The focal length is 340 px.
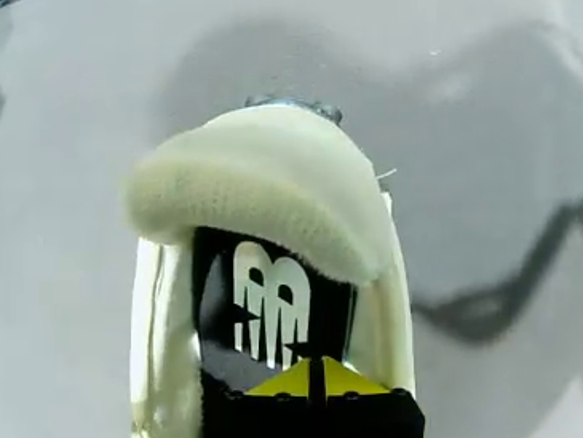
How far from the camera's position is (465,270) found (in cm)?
15.7

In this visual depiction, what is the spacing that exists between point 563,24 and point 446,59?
0.115 metres

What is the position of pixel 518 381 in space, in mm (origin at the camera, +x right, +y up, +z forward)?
(138, -98, 155)

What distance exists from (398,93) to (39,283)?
0.242 meters

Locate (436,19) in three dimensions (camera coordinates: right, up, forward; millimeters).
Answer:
(79, 114, 155)

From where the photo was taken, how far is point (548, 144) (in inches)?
5.99

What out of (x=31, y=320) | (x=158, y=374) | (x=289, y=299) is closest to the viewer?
(x=158, y=374)

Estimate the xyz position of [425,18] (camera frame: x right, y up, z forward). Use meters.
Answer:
(0.073, 0.114, 0.156)

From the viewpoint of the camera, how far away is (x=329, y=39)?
15.9cm

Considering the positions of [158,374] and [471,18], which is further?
[471,18]

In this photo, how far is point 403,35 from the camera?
0.514 ft

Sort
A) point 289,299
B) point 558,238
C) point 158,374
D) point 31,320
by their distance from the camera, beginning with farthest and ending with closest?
point 31,320 > point 558,238 > point 289,299 > point 158,374

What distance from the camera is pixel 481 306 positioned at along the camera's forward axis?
0.157 metres

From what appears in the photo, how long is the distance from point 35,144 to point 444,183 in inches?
9.68

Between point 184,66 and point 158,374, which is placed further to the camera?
point 184,66

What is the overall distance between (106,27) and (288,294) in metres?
0.195

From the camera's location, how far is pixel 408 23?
6.16 inches

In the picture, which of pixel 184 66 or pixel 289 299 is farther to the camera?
pixel 184 66

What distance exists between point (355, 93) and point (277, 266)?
94 millimetres

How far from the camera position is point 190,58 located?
0.164m

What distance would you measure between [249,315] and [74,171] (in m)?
0.136

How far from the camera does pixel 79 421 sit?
0.570 feet

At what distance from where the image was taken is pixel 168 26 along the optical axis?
0.538 ft
